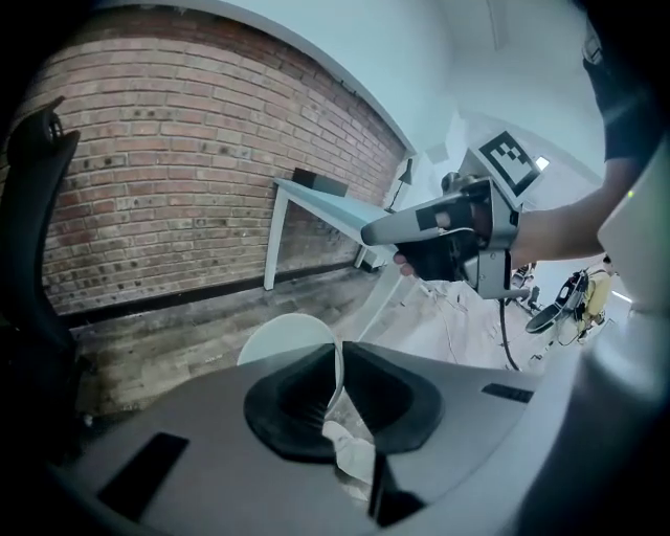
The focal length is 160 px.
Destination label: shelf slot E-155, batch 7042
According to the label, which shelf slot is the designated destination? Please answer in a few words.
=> Shelf slot E-155
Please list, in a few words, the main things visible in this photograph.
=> Brick wall, table, black chair, person's arm, handheld device, wooden floor
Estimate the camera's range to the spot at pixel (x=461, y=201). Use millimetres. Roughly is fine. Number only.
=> 111
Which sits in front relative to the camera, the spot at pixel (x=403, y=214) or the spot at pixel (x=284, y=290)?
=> spot at pixel (x=403, y=214)
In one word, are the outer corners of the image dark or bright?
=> Dark
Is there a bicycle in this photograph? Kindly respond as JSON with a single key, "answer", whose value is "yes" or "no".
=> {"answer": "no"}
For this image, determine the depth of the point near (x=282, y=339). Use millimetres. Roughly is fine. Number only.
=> 113
